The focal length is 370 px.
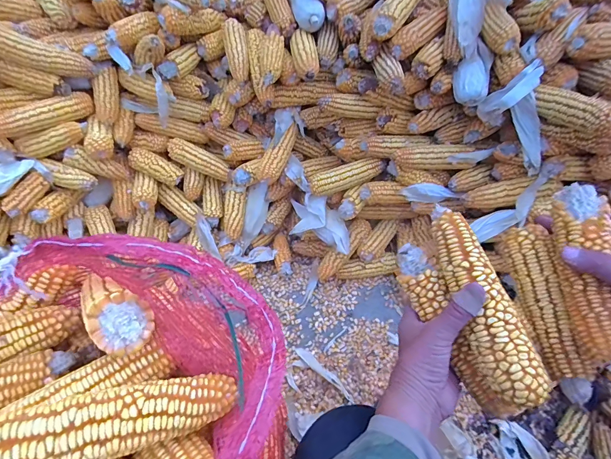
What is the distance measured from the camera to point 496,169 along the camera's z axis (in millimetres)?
733

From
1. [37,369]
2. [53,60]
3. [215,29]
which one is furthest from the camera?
[215,29]

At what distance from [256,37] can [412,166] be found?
40.0cm

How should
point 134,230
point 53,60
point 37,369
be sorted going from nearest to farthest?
point 37,369, point 53,60, point 134,230

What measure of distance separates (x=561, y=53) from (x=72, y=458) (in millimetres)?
757

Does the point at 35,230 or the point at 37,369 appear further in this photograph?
the point at 35,230

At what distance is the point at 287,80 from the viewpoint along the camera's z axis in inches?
28.25

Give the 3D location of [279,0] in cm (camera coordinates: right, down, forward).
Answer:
(-5.0, -44.1, 71.1)

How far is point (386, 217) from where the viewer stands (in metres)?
0.84

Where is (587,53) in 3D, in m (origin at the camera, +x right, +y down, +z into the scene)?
(0.418, -0.261, 0.547)

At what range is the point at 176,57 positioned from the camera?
695 mm

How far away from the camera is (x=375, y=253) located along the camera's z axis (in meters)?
0.83

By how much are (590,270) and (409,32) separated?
0.49m

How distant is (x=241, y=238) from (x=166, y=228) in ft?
0.61

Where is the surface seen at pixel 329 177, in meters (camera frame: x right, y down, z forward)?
(0.051, -0.111, 0.781)

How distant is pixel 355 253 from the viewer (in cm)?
83.6

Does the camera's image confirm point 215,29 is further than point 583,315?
Yes

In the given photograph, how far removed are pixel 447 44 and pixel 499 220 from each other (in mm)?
327

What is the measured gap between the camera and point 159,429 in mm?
264

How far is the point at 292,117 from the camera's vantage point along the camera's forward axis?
0.78 meters

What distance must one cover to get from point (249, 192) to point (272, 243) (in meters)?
0.14

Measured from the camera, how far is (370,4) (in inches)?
28.00

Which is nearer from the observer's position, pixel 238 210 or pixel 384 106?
pixel 384 106
